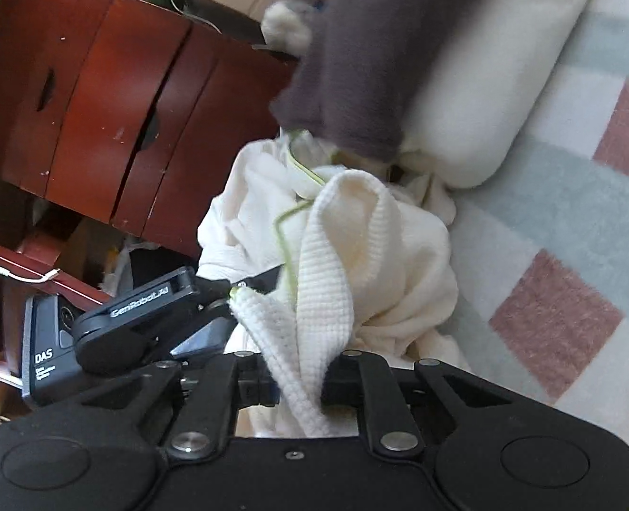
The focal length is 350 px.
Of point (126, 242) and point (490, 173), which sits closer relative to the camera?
point (490, 173)

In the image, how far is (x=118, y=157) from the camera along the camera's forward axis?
49.2 cm

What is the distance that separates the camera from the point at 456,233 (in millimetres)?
242

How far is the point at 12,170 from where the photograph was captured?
42.0cm

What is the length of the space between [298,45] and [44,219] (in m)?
0.58

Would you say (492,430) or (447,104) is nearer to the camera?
(492,430)

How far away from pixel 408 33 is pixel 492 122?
7.4 centimetres

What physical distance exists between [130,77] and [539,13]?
51.9cm

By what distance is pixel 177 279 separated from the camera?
175mm

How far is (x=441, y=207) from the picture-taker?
24.0 cm

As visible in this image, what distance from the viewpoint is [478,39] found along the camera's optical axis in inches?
6.57

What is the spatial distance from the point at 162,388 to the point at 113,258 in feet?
2.44

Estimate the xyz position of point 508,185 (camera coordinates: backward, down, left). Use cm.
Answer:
(-21.1, -4.8, -13.3)

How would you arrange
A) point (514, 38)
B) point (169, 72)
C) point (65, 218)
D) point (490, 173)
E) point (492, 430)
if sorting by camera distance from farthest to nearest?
1. point (65, 218)
2. point (169, 72)
3. point (490, 173)
4. point (514, 38)
5. point (492, 430)

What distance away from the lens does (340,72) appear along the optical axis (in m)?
0.20

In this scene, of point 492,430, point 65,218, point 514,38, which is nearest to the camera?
point 492,430

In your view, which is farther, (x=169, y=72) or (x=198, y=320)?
(x=169, y=72)

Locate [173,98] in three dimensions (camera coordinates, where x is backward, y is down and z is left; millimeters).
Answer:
(-474, -245, 214)

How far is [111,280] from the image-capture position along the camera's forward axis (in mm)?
681

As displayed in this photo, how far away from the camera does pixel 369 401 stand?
7.0 cm

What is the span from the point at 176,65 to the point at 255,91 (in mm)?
132

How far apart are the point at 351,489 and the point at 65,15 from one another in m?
0.61

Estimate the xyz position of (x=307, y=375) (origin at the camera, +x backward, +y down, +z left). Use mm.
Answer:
(-97, 34, 2)
